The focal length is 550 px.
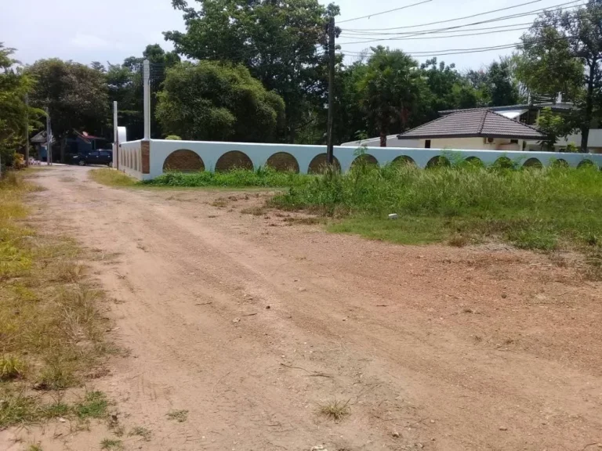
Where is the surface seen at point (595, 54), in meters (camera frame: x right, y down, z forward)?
(18.45, -10.74, 34.62)

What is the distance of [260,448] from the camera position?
11.7ft

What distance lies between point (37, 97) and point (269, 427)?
55080 mm

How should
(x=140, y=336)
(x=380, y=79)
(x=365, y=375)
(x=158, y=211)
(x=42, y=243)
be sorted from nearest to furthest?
(x=365, y=375) → (x=140, y=336) → (x=42, y=243) → (x=158, y=211) → (x=380, y=79)

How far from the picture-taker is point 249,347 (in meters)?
5.29

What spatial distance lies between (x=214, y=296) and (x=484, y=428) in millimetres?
4026

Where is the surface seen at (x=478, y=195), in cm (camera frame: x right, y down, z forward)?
(467, -79, 1452)

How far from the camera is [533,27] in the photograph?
116 ft

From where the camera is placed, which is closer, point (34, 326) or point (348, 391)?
point (348, 391)

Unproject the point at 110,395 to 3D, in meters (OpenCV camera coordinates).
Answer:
(-1.47, 1.31, 4.26)

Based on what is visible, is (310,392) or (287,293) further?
(287,293)

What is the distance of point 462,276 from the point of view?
7770mm

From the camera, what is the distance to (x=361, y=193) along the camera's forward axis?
52.4ft

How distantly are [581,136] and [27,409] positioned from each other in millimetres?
44839

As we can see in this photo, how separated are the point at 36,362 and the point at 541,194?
1408 cm

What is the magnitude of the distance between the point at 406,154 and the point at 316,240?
21145 millimetres

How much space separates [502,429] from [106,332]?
152 inches

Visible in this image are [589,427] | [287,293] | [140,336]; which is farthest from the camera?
[287,293]

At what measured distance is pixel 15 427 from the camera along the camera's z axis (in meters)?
3.73

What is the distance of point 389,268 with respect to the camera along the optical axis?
327 inches

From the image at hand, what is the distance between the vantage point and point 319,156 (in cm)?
2956

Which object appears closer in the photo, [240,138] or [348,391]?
[348,391]

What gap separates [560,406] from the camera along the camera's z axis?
4.05 metres
